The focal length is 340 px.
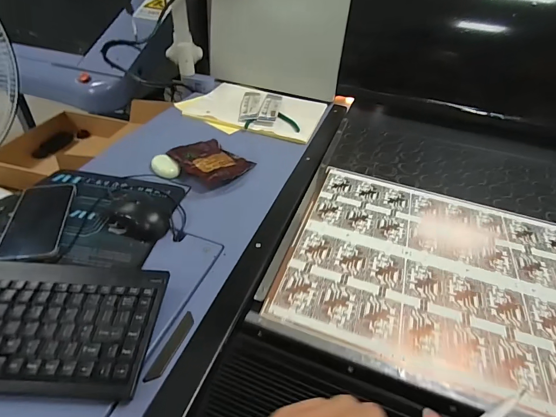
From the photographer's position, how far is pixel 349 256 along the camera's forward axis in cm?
50.9

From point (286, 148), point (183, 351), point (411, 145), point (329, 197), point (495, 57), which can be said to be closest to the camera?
point (183, 351)

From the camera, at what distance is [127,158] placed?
683 mm

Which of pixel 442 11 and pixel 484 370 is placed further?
pixel 442 11

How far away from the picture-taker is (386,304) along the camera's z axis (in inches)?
17.61

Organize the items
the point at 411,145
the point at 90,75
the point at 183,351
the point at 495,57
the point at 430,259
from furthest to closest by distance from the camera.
the point at 90,75
the point at 495,57
the point at 411,145
the point at 430,259
the point at 183,351

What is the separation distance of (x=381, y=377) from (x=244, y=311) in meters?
0.17

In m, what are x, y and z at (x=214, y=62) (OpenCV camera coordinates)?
(-0.191, -0.440, 1.020)

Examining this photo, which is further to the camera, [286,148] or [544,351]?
[286,148]

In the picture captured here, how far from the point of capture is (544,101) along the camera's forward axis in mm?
1128

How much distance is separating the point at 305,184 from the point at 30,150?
3.497 feet

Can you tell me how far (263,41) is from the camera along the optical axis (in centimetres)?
96.9

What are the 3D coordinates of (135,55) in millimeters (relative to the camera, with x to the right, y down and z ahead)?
(-618, -666, 1471)

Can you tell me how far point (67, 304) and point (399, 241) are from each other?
1.520 feet

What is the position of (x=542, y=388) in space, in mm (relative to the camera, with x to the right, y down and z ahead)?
(293, 199, 380)

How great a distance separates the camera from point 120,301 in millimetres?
387

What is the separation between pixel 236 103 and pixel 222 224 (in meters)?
0.44

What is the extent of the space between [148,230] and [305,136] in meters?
0.43

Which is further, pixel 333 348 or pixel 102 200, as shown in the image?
pixel 102 200

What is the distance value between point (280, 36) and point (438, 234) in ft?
2.30

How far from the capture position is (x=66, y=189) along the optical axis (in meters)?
0.56

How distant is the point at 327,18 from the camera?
0.88 metres

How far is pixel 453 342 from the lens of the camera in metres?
0.41
